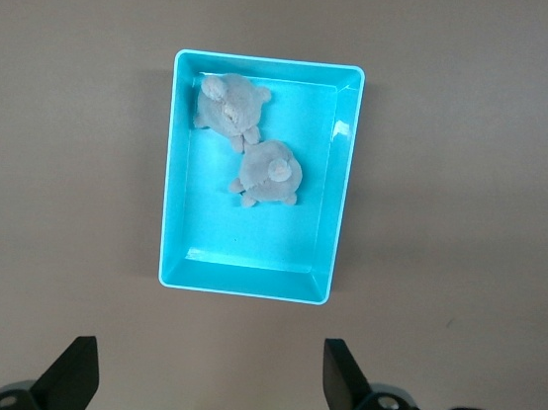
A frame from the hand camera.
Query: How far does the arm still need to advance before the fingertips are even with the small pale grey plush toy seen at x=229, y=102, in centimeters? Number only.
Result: 37.1
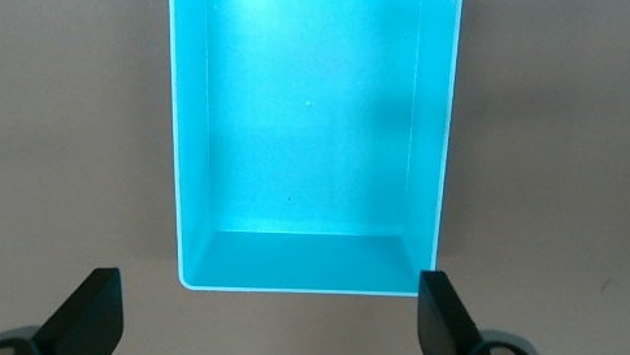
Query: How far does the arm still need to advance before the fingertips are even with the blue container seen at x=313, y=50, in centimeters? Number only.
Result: 36.9
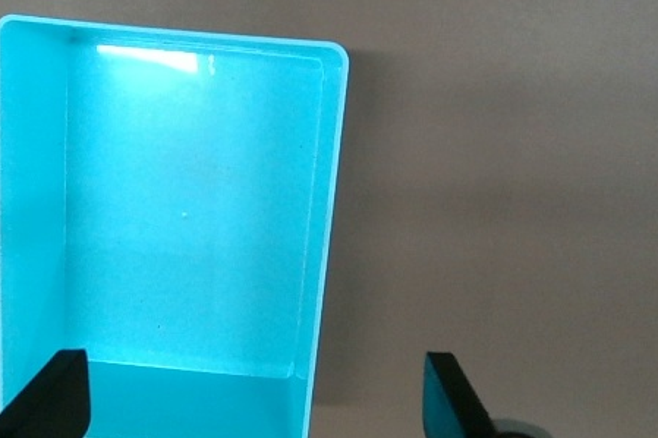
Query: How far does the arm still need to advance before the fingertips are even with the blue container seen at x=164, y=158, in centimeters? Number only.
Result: 33.8
